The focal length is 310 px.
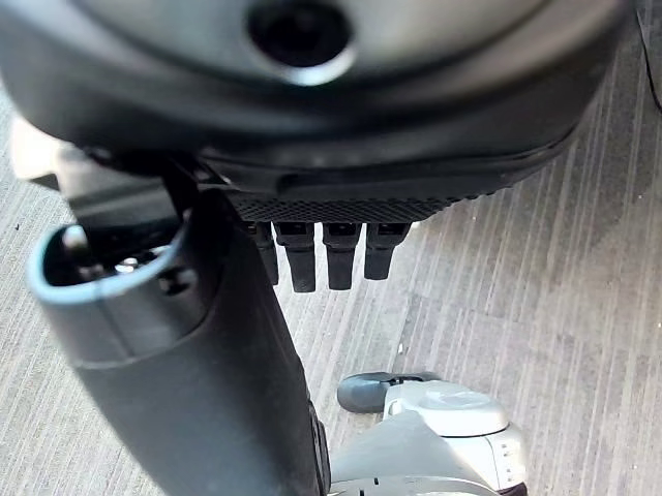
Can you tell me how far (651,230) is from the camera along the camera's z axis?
553mm

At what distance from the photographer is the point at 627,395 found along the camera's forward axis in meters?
0.510

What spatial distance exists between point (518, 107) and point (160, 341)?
73mm

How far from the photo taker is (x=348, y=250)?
15.4 cm

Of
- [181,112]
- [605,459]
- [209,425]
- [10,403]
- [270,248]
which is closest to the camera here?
[181,112]

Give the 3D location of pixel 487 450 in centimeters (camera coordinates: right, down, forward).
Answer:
(14.3, 17.4, 28.5)

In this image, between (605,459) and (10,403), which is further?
(10,403)

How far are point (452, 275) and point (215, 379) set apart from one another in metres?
0.598

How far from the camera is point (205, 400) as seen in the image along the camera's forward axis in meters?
0.066

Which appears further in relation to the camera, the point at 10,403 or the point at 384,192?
the point at 10,403

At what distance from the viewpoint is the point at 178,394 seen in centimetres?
6.4

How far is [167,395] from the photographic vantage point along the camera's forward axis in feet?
0.207

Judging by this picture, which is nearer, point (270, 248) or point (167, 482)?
point (167, 482)

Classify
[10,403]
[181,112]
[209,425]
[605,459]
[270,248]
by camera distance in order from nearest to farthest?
[181,112] → [209,425] → [270,248] → [605,459] → [10,403]

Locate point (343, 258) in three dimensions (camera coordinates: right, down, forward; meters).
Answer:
(0.007, 0.000, 0.160)

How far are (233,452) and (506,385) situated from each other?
60.1 cm

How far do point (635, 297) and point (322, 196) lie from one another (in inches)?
27.92

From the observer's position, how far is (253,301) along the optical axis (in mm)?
69

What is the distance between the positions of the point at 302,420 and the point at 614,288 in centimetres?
67.7

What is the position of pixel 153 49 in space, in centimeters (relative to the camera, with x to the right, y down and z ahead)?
(-2.4, -2.8, 4.2)

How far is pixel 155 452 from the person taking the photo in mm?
72

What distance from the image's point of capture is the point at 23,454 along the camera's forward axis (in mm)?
706

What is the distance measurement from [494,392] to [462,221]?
318 millimetres
